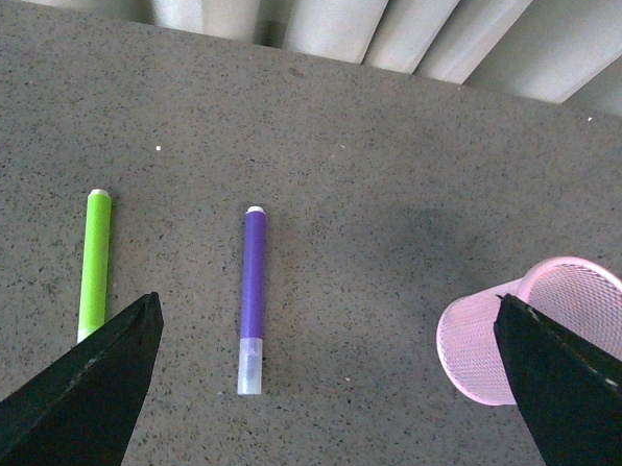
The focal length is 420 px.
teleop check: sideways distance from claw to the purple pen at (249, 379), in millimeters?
It comes to 33 millimeters left.
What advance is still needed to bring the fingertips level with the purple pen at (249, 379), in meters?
0.104 meters along the approach axis.
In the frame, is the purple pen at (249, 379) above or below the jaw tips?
In the frame, the purple pen at (249, 379) is below the jaw tips.
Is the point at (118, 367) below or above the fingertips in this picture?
The point at (118, 367) appears below the fingertips in the picture.
